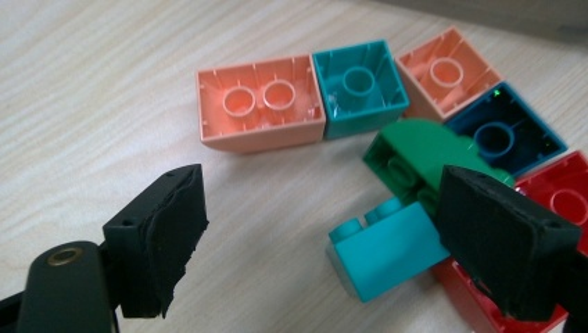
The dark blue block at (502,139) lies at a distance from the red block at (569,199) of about 1.2 inches.
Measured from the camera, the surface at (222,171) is 5.3 inches away.
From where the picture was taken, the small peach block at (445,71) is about 4.9 inches away.
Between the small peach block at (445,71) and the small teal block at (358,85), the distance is 1.4 inches.
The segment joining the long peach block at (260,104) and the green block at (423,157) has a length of 2.6 inches.
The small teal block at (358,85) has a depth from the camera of 5.0 inches.
